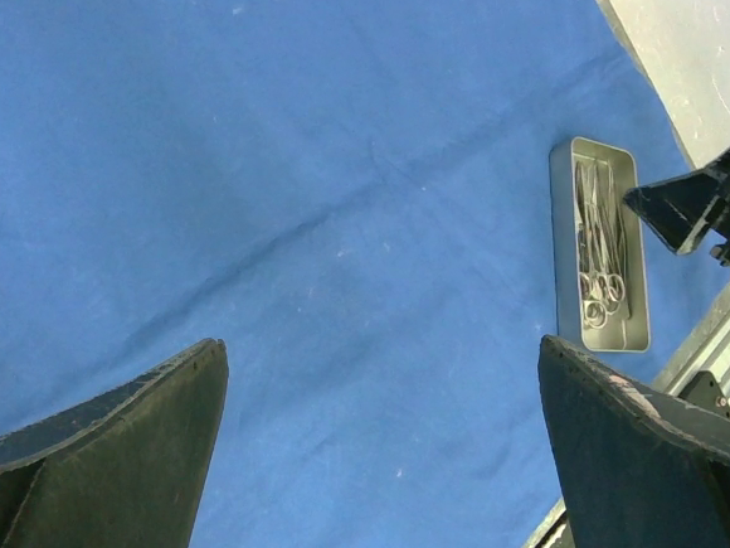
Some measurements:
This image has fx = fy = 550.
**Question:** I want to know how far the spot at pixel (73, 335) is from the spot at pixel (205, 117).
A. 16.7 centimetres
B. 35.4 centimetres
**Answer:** A

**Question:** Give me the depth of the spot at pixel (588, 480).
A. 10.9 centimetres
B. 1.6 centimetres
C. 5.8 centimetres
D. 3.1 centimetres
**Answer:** A

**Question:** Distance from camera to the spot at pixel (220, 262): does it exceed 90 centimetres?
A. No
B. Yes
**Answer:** A

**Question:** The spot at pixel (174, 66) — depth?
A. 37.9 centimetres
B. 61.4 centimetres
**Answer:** A

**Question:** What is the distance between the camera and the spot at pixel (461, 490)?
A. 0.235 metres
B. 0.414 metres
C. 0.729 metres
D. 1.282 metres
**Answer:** B

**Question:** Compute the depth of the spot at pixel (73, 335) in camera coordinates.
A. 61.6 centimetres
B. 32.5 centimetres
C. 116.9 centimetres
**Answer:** B

